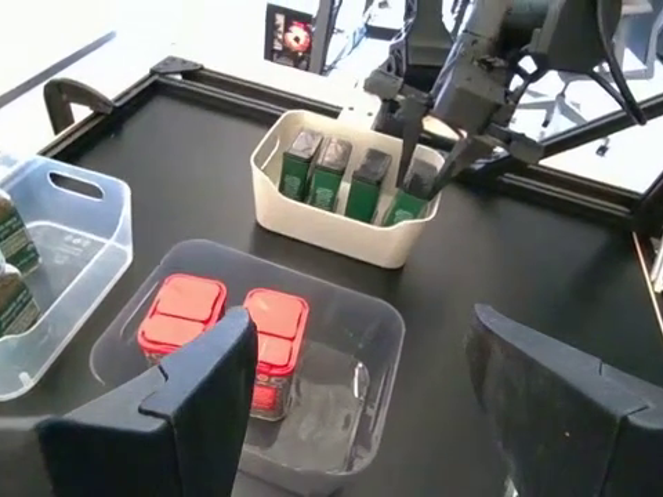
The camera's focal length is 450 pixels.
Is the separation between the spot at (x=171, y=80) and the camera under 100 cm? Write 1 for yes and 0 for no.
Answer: 1
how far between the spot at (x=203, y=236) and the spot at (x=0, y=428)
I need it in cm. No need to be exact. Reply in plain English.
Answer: Taking depth into account, the spot at (x=203, y=236) and the spot at (x=0, y=428) are 46 cm apart.
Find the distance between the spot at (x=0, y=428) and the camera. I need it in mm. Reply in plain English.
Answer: The estimated depth of the spot at (x=0, y=428) from the camera is 34 mm.
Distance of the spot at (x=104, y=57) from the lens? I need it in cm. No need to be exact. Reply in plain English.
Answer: Seen from the camera, the spot at (x=104, y=57) lies at a depth of 246 cm.
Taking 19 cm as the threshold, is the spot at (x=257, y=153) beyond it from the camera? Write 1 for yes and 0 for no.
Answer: 1
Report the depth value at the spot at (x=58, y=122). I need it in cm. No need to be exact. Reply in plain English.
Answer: The z-distance from the camera to the spot at (x=58, y=122) is 61 cm.
